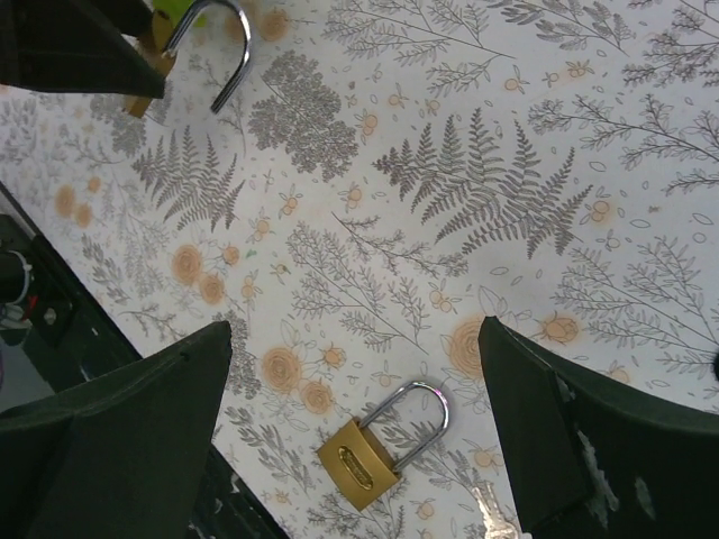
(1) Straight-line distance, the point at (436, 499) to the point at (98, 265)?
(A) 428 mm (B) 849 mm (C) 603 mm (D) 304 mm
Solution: (A)
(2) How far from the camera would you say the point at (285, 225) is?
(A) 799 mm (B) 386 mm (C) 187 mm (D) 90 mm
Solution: (B)
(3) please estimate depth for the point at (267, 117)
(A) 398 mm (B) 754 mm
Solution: (A)
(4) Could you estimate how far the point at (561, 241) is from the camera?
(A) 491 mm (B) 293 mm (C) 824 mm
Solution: (B)
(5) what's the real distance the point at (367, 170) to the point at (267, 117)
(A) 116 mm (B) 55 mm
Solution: (A)
